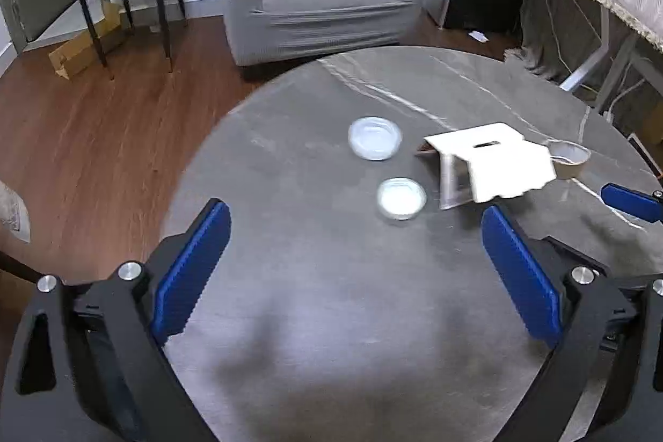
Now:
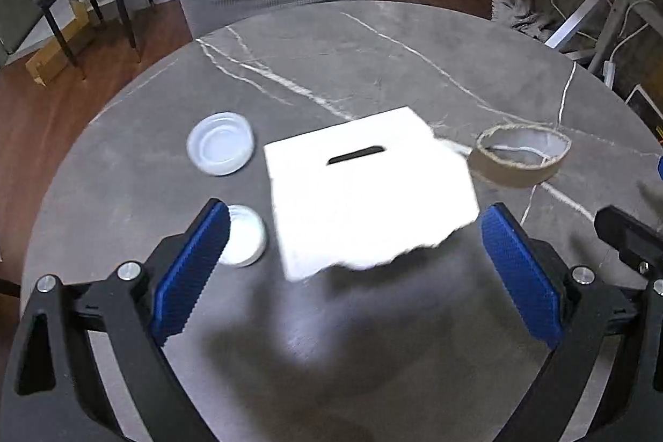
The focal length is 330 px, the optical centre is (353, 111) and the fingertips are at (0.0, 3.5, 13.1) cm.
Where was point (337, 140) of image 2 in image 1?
[470, 137]
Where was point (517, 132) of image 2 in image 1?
[558, 145]
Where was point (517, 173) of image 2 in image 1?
[561, 167]
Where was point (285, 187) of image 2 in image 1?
[459, 156]
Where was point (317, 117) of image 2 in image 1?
[433, 127]
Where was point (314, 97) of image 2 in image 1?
[428, 114]
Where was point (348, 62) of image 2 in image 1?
[444, 92]
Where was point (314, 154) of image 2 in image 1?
[462, 143]
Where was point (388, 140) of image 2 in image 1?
[500, 138]
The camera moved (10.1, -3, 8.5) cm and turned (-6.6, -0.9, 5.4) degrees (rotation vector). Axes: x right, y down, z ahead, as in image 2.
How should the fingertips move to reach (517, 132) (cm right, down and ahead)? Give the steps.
Match in image 1: (558, 145)
Lens distortion: too large to triangulate
Estimated depth ≈ 18.3 cm
Right of the camera ≈ 9.9 cm
Down from the camera ≈ 1.3 cm
Offset = (right, down, depth) - fingertips = (9.9, 1.3, 18.3) - (0.0, 3.5, 13.1) = (9.9, -2.2, 5.2) cm
If I closed now, would that point be between the fingertips? no
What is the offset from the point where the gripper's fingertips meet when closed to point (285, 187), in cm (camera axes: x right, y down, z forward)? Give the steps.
Match in image 1: (459, 156)
Lens distortion: small
With the camera's turn undone = (459, 156) rotated by (6.6, 0.9, -5.4) degrees = (466, 108)
Parallax in x = 466 - 285 = 181 px
Pixels from centre = 466 - 353 = 113 px
Depth = (focal length × move right - pixels from centre × move ahead) / parallax = (330 × 10.1 - 113 × 8.5) / 181 = (3333 - 960.5) / 181 = 2372.5 / 181 = 13.1 cm
Right of the camera = (x - centre x) × depth / focal length = (285 - 353) × 13.1 / 330 = -2.7 cm
Down from the camera = (y - centre y) × depth / focal length = (187 - 111) × 13.1 / 330 = 3.0 cm
Offset = (right, down, depth) - fingertips = (-2.7, 3.0, 13.1) - (0.0, 3.5, 13.1) = (-2.7, -0.5, 0.0) cm
If I closed now, would that point be between the fingertips? maybe
